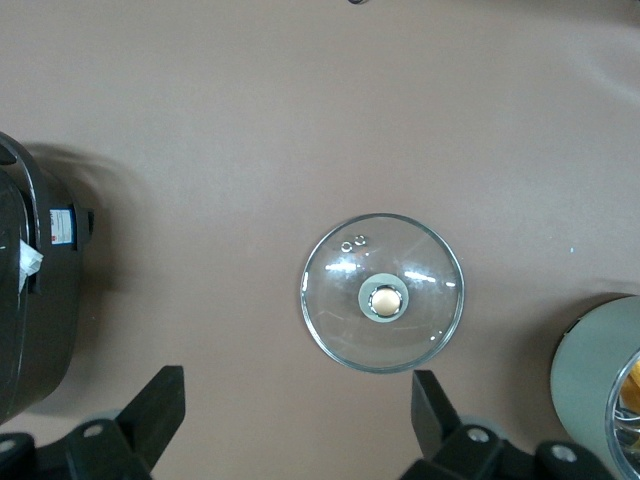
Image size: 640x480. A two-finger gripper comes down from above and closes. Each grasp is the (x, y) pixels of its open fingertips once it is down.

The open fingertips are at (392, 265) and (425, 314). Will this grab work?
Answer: No

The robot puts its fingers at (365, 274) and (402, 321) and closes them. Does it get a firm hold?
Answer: Yes

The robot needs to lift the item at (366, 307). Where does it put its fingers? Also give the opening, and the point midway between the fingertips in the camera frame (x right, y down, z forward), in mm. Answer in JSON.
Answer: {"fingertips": [[356, 315], [408, 278]], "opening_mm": 90, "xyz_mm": [84, 74, 549]}

